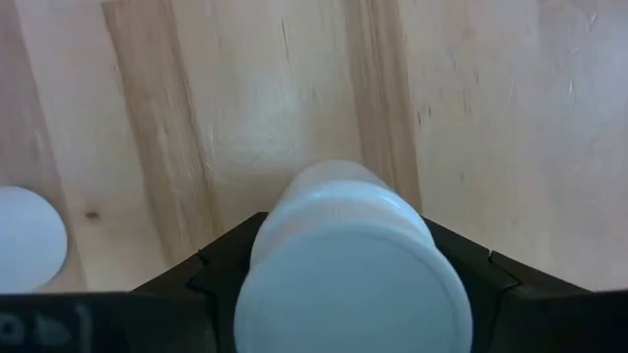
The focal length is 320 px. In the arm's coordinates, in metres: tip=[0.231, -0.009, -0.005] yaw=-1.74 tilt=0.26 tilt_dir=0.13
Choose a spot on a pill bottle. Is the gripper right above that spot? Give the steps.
Pill bottle: pixel (345, 265)
Spot straight below the gripper: (343, 229)
Error right in the picture ≈ 0.001 m
Error up in the picture ≈ 0.008 m, ignoring height (the point only appears below the landing spot because of the viewpoint)
Picture right, in the arm's axes = (cos(yaw), sin(yaw)) = (cos(-1.74), sin(-1.74)) = (-0.168, -0.986)
Picture up, in the arm's axes = (-sin(yaw), cos(yaw)) = (0.986, -0.168)
Move = error right · picture right + error up · picture up = 0.001 · (-0.168, -0.986) + 0.008 · (0.986, -0.168) = (0.008, -0.002) m
Goal = tip + move = (0.231, -0.009) + (0.008, -0.002) = (0.239, -0.011) m
Distance to move = √(0.008² + (-0.002)²) = 0.008 m
Lined up (within 0.02 m)? 0.008 < 0.02, so yes
